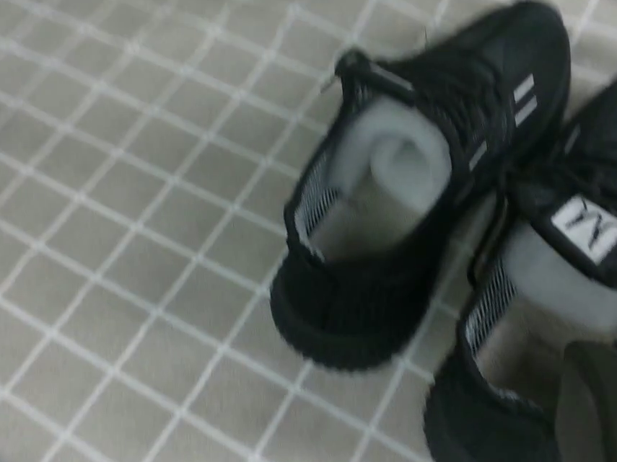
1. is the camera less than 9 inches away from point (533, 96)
No
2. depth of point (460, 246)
15.4 inches
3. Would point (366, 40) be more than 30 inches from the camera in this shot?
No
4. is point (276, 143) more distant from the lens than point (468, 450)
Yes
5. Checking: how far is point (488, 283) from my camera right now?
11.7 inches
